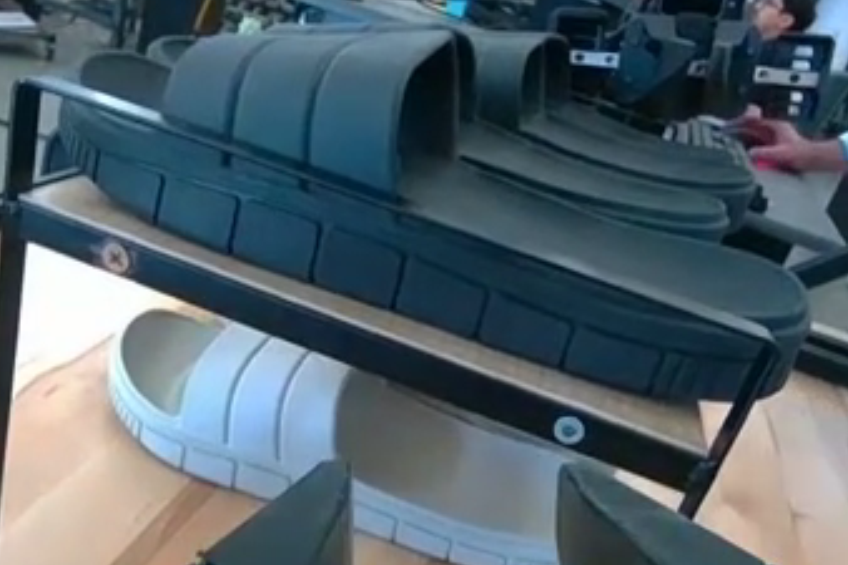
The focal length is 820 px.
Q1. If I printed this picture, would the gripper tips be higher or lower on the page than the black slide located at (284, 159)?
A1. lower

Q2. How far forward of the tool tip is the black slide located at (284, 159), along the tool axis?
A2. 125 mm

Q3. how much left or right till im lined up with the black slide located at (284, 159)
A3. left: 37 mm

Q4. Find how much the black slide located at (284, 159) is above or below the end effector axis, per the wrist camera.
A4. up: 30 mm

